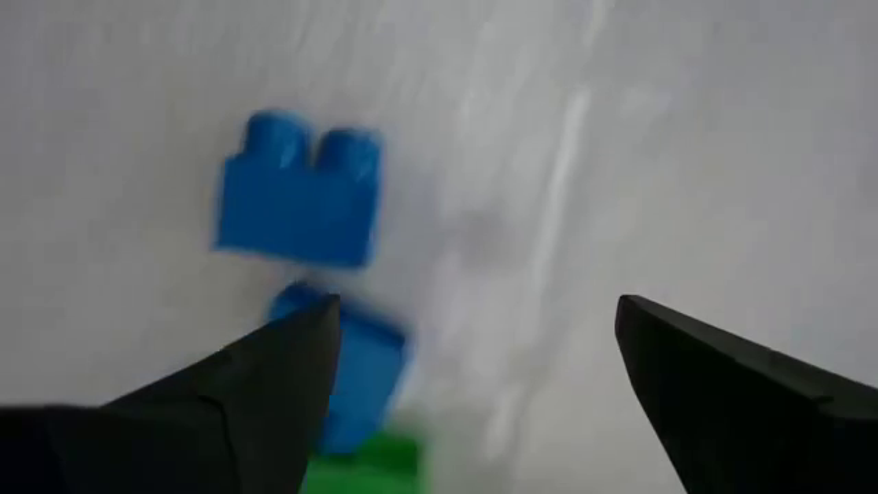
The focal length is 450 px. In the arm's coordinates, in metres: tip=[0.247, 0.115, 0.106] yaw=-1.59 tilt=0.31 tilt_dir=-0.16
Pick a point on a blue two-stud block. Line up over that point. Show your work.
Blue two-stud block: pixel (298, 192)
Where the gripper would land: (447, 273)
Offset right in the image: about -0.064 m
Offset up in the image: about 0.037 m
Image right, in the arm's axes = (cos(yaw), sin(yaw)) = (cos(-1.59), sin(-1.59)) = (-0.019, -1.000)
Image up, in the arm's axes = (-sin(yaw), cos(yaw)) = (1.000, -0.019)
Move = offset right * image right + offset up * image up = -0.064 * (-0.019, -1.000) + 0.037 * (1.000, -0.019) = (0.038, 0.063) m
Goal = tip + move = (0.247, 0.115) + (0.038, 0.063) = (0.285, 0.178) m
Length of the move = sqrt(0.038^2 + 0.063^2) = 0.074 m
Lined up before the move (within 0.02 m)? 0.074 >= 0.02, so no
